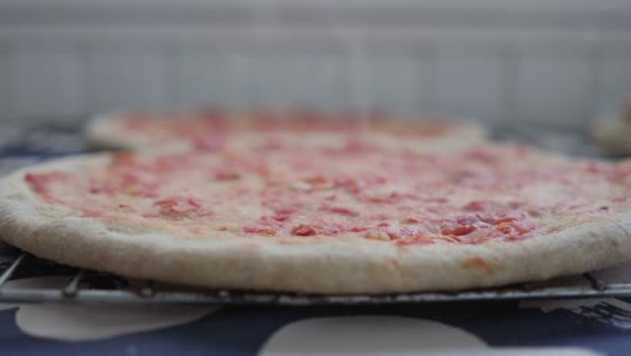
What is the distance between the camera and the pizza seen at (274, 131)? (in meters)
0.856 meters

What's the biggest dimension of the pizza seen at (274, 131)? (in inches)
10.8 inches

